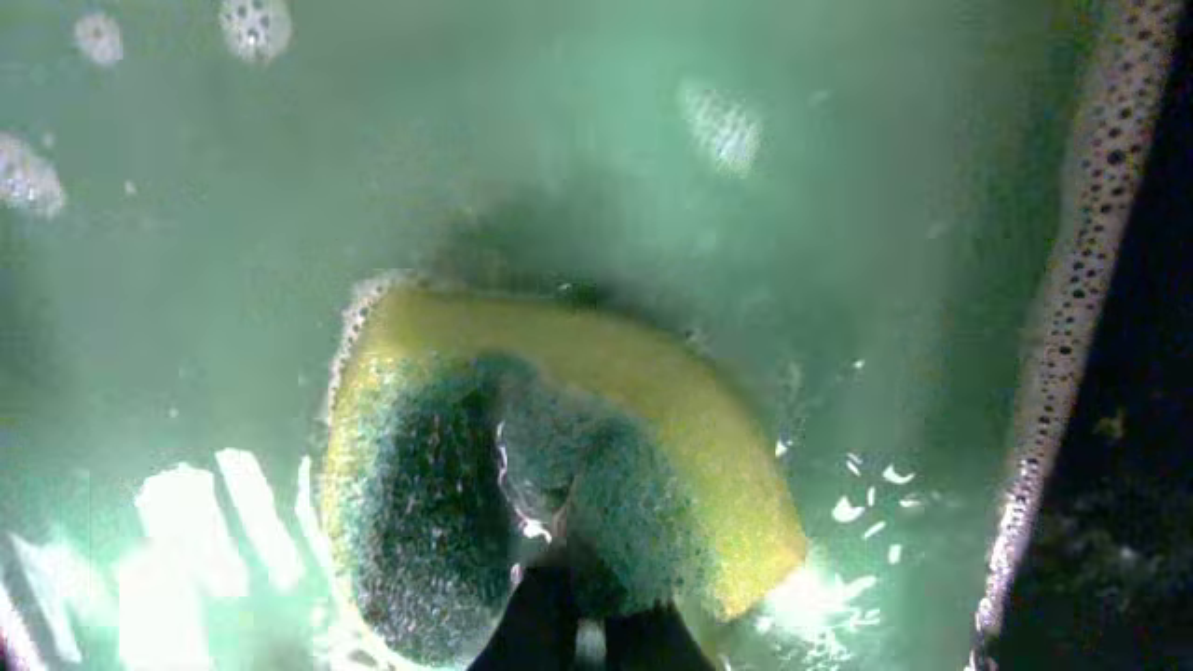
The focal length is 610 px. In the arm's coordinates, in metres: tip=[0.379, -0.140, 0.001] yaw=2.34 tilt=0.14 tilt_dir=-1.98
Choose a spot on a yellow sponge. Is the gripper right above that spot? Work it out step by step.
Yellow sponge: pixel (558, 465)
Spot straight below the gripper: (596, 522)
Offset right in the picture: about -0.004 m
Offset up in the picture: about 0.019 m
Picture right, in the arm's axes = (cos(yaw), sin(yaw)) = (cos(2.34), sin(2.34)) = (-0.696, 0.718)
Picture up, in the arm's axes = (-sin(yaw), cos(yaw)) = (-0.718, -0.696)
Move = offset right * picture right + offset up * picture up = -0.004 * (-0.696, 0.718) + 0.019 * (-0.718, -0.696) = (-0.011, -0.016) m
New position = tip + move = (0.379, -0.140) + (-0.011, -0.016) = (0.368, -0.156) m
Distance to move = sqrt((-0.011)^2 + (-0.016)^2) = 0.019 m
Lined up (within 0.02 m)? 0.019 < 0.02, so yes
